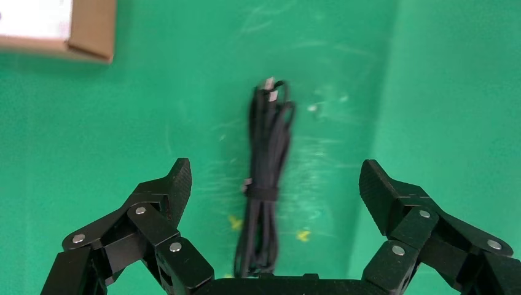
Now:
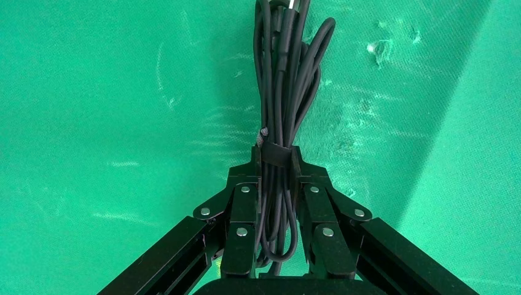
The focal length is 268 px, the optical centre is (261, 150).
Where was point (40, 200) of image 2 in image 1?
hidden
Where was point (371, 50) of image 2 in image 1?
[311, 109]
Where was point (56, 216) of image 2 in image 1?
hidden
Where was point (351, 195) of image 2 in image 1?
[316, 215]
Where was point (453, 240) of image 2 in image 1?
hidden
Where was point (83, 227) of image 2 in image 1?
hidden
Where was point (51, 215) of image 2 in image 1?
hidden
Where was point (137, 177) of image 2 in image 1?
hidden
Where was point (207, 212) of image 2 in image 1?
on the gripper
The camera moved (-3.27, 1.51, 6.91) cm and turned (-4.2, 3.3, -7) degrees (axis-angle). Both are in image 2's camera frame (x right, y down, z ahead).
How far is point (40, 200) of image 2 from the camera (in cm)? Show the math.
In image 1: hidden, so can't triangulate
Depth ≈ 20.7 cm
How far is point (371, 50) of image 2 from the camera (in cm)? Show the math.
In image 1: (311, 109)
Lens distortion: small
Without the rotation = (311, 109) rotated by (4.2, -3.3, 7) degrees = (302, 95)
Shift in x = 302 - 371 = -69 px
Pixels from centre = 302 - 261 = 41 px
Depth = (focal length × move right - pixels from centre × move ahead) / shift = (268 × (-3.27) - 41 × 6.91) / (-69) = (-876.36 - 283.31) / (-69) = -1159.67 / (-69) = 16.8 cm
